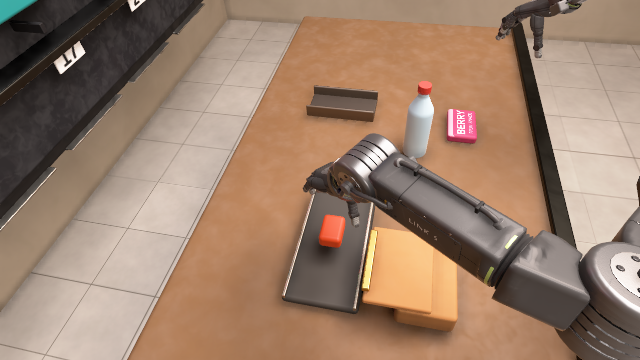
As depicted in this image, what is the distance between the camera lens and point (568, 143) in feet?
7.253

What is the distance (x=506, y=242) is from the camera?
0.396m

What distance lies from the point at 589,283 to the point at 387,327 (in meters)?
0.396

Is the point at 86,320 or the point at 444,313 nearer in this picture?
the point at 444,313

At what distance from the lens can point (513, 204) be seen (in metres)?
0.870

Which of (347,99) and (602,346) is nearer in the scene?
(602,346)

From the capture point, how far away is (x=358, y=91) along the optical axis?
111.9 cm

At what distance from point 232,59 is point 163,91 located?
0.582m

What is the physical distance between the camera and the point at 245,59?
293.7cm

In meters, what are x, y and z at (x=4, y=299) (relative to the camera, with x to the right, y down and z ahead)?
(-1.299, 0.492, 1.687)

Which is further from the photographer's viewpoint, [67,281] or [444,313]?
[67,281]

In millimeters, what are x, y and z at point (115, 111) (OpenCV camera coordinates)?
(-1097, -367, 2197)

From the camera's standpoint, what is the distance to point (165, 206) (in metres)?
2.025

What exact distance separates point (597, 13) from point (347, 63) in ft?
8.015

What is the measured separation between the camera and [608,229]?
5.989ft

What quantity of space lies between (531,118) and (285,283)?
29.45 inches

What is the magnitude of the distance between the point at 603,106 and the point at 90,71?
2642mm

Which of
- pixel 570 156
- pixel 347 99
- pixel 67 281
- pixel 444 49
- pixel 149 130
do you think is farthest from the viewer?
pixel 149 130

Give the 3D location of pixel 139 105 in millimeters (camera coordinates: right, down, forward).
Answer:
(-1053, -435, 2390)

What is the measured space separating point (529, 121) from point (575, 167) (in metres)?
1.301

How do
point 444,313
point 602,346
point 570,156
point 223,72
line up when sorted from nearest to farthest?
point 602,346
point 444,313
point 570,156
point 223,72

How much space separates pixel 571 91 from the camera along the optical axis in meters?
2.523

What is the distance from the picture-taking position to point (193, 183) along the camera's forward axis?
212.4 centimetres
